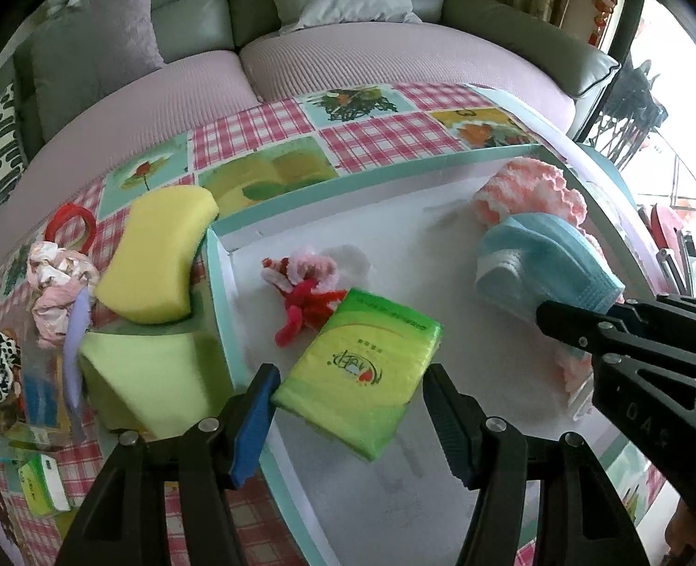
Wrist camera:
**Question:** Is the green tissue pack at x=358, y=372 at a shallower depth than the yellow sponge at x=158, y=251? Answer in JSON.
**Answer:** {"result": true}

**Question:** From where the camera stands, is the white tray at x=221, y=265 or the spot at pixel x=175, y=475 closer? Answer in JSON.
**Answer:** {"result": "spot at pixel x=175, y=475"}

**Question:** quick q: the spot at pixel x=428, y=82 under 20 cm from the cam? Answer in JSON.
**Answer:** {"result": false}

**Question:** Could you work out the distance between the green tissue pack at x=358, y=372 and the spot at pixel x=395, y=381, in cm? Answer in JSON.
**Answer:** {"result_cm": 1.4}

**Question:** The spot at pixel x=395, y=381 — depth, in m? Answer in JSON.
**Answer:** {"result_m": 0.101}

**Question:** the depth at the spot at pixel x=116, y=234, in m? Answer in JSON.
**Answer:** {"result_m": 0.195}

